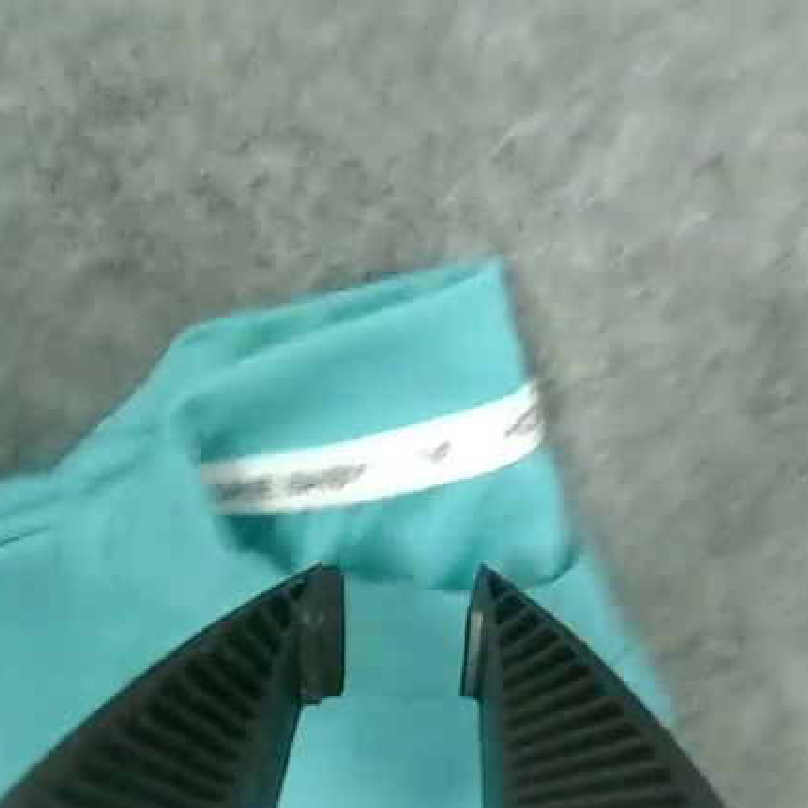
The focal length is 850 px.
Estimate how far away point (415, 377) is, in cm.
13.4
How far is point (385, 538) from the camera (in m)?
0.139
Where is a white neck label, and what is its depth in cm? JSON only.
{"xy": [373, 456], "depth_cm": 13.5}
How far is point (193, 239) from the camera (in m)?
0.135
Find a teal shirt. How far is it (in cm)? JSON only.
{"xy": [63, 663], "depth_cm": 13.7}
